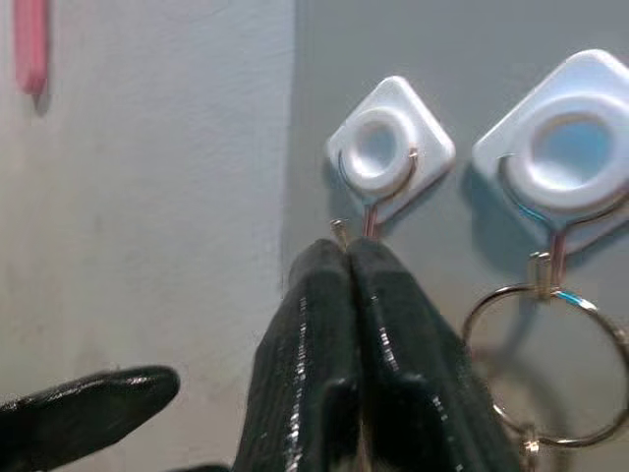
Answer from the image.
What is the depth value of the point at x=378, y=249? Answer: 0.088 m
From this vantage point, how far off is the point at x=213, y=213? Answer: 0.230 m
whats closer to the camera the point at x=521, y=245 or the point at x=251, y=317 Answer: the point at x=521, y=245
What's the depth to the point at x=240, y=40? Answer: 0.226 m
Range to the point at x=187, y=193? Answer: 0.252 m
